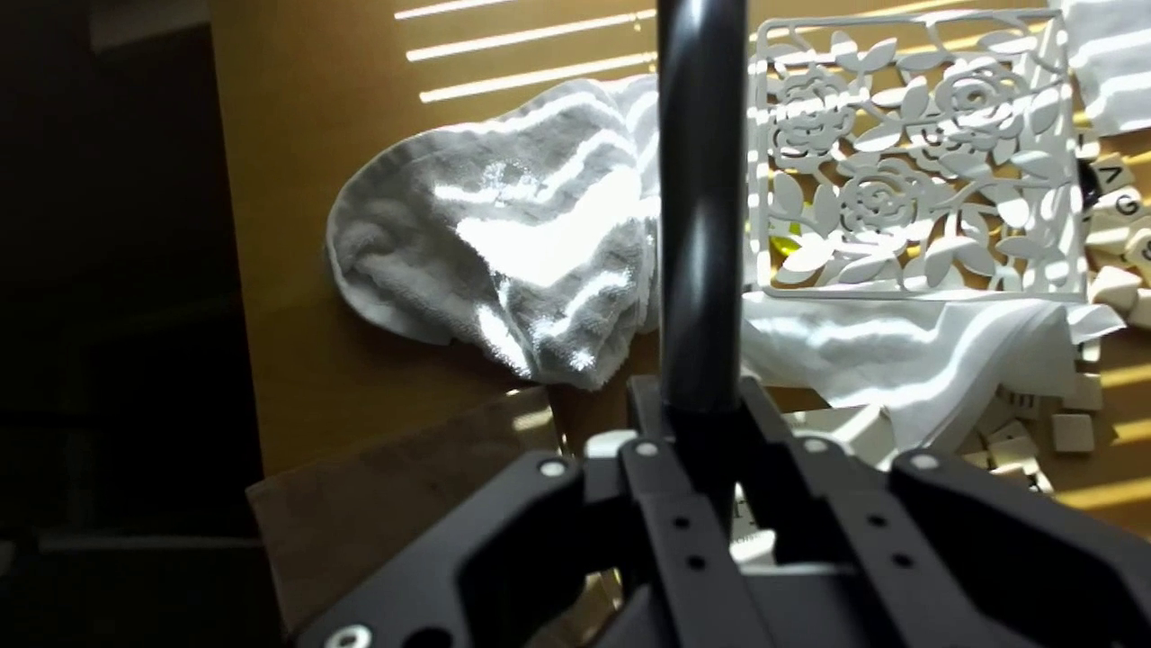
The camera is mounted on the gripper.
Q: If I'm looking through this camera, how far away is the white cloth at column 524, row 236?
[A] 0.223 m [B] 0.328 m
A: [B]
